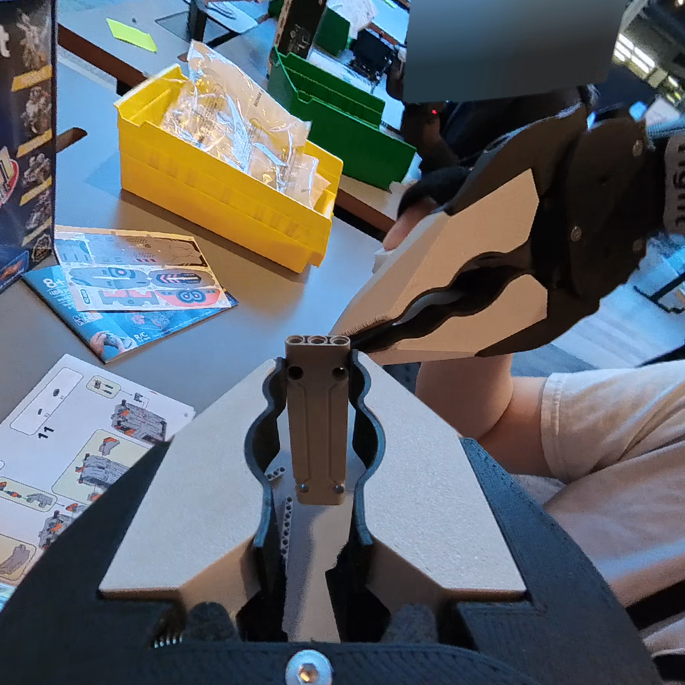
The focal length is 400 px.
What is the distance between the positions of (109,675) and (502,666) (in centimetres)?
5.0

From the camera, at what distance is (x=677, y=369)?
379mm

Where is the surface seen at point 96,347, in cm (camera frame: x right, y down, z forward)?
(-23.5, 0.7, 37.0)

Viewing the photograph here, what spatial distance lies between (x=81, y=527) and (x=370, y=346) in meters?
0.115

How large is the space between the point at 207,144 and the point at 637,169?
0.525 meters

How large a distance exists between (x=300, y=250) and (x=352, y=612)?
456mm

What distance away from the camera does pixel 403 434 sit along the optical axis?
0.095 metres

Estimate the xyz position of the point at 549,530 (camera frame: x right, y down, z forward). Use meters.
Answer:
(0.037, 0.034, 0.071)

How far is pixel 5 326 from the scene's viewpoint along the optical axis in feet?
1.139

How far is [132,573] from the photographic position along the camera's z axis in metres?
0.060

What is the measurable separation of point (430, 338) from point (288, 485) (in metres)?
0.271

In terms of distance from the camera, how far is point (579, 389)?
39.8 cm

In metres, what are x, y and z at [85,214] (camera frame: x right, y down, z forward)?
(-0.308, -0.148, 0.487)

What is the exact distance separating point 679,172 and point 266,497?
0.690 feet

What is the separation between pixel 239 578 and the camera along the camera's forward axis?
0.210 feet

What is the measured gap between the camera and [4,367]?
0.323 metres

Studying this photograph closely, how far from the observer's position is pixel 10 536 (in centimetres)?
24.3

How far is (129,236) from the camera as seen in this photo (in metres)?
0.496
